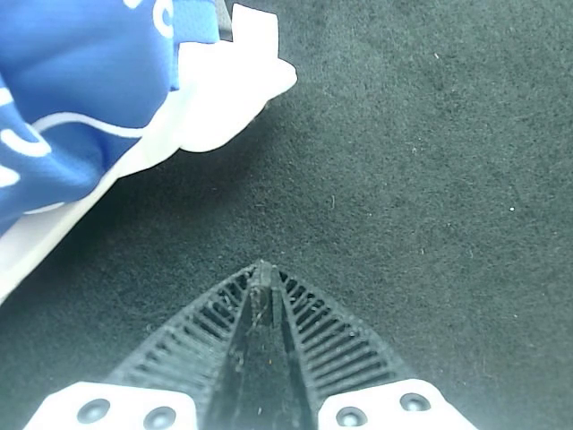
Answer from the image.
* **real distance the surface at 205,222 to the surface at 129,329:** 4.5 cm.
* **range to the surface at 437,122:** 15.0 cm.
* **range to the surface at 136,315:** 14.2 cm.
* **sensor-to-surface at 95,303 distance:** 14.3 cm.
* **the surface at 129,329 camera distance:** 14.2 cm.
